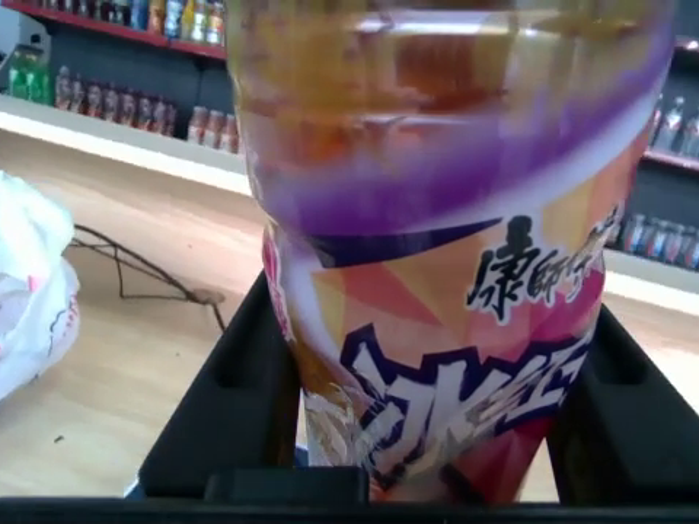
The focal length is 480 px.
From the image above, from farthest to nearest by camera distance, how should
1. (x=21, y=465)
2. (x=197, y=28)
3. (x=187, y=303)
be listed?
1. (x=197, y=28)
2. (x=187, y=303)
3. (x=21, y=465)

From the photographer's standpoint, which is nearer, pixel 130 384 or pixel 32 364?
pixel 32 364

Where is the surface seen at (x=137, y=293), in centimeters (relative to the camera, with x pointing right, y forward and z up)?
(-25.0, 58.9, -3.7)

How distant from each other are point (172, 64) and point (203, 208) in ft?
5.259

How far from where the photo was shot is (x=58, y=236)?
0.408 m

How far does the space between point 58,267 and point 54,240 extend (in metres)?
0.025

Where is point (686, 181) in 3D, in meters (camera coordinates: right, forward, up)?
(1.253, 1.706, 0.300)

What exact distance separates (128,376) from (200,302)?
0.168 m

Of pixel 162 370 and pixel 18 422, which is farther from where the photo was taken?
pixel 162 370

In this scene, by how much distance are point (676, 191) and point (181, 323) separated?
1.871 m

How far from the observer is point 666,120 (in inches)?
64.24

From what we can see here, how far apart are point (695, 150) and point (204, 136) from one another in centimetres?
184.3

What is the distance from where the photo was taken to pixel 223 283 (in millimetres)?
655

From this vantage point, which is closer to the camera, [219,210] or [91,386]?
[91,386]

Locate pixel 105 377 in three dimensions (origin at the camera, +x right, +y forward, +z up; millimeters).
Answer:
(-211, 433, -101)

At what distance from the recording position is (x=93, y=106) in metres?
1.871

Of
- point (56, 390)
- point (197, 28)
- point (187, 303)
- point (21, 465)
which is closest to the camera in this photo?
point (21, 465)

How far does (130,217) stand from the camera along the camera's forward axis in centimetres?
66.7

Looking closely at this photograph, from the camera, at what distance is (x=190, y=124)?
2035mm

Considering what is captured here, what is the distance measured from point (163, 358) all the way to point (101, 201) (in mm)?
309

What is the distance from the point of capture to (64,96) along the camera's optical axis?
185.6cm

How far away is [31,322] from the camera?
36.3cm

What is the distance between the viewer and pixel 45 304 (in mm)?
378
